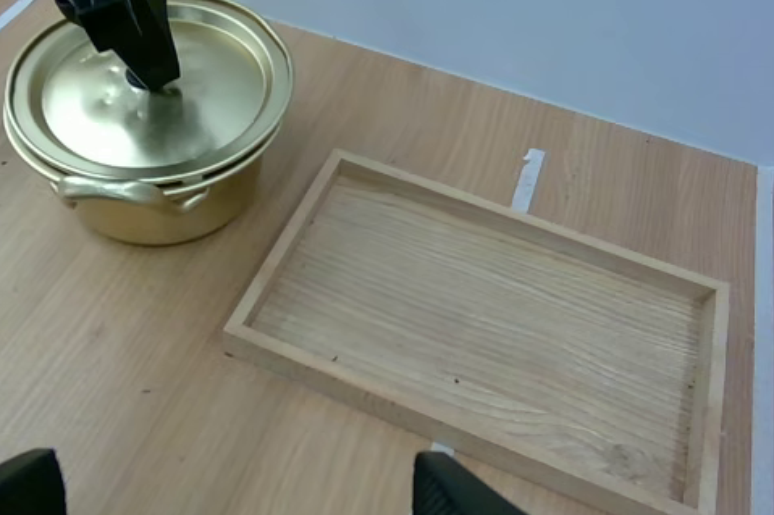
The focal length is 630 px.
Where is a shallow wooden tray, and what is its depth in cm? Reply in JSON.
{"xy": [492, 328], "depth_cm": 36.7}
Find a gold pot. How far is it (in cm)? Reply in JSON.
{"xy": [152, 196], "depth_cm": 31.2}
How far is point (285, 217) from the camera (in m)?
0.42
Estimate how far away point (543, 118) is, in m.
0.48
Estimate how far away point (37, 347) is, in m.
0.36
